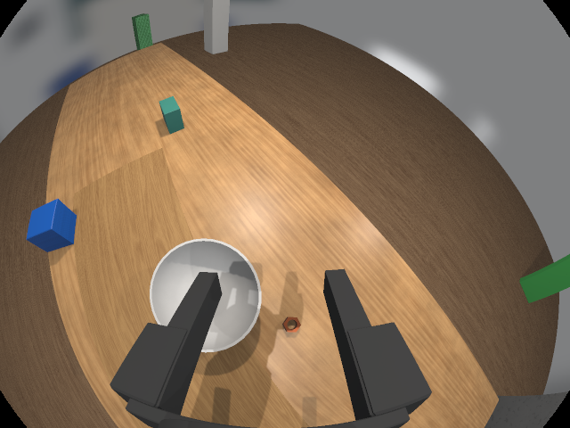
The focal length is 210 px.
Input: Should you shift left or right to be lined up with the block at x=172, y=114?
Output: left
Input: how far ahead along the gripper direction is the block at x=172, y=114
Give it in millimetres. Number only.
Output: 261
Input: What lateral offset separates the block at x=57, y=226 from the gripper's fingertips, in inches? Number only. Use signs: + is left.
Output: 13.7
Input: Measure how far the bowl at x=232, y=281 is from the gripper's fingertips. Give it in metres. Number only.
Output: 0.137
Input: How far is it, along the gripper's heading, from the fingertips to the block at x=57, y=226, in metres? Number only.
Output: 0.064
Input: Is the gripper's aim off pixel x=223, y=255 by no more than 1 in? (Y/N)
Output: N
